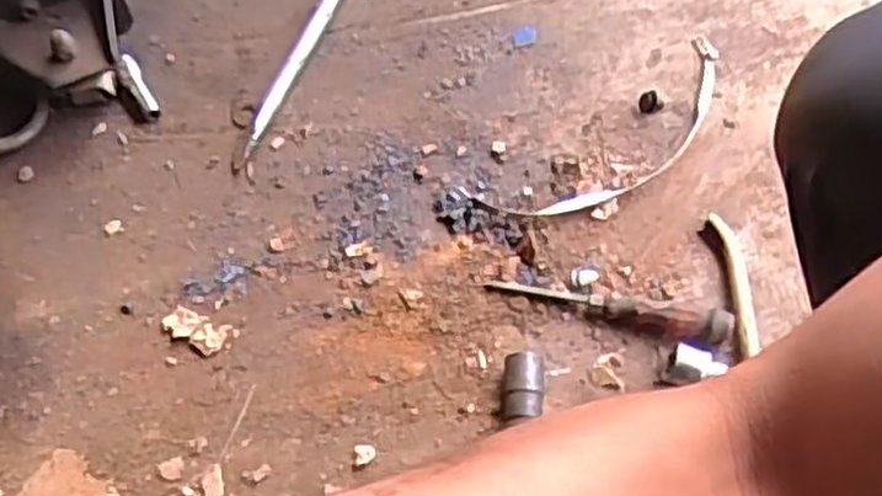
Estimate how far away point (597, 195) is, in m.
0.766
